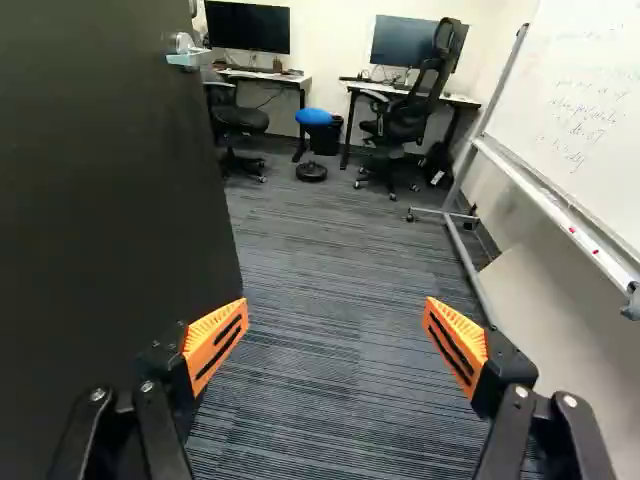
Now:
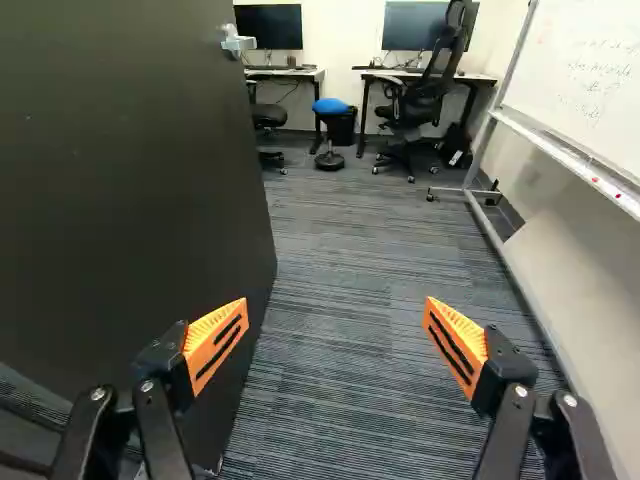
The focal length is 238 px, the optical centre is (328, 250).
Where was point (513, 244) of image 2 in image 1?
[487, 274]
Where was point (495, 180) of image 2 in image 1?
[474, 205]
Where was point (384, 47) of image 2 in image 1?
[372, 60]
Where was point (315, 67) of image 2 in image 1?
[302, 73]
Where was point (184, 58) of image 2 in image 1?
[98, 80]
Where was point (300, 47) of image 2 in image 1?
[287, 51]
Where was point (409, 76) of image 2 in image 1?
[396, 93]
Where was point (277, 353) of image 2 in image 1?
[231, 394]
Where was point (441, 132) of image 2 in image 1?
[424, 150]
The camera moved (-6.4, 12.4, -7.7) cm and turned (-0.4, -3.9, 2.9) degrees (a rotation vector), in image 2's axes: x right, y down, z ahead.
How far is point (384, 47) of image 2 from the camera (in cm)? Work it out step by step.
In image 1: (372, 60)
Lens distortion: small
Without the rotation = (372, 60) rotated by (0.4, 3.9, -2.9) degrees = (379, 52)
Shift in x = 379 - 384 = -5 px, too small to triangulate
Depth ≈ 235.6 cm
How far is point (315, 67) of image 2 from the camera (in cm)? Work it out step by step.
In image 1: (302, 73)
Lens distortion: small
Without the rotation = (302, 73) rotated by (0.4, 3.9, -2.9) degrees = (309, 73)
Shift in x = 309 - 315 = -6 px, too small to triangulate
Depth ≈ 267.1 cm
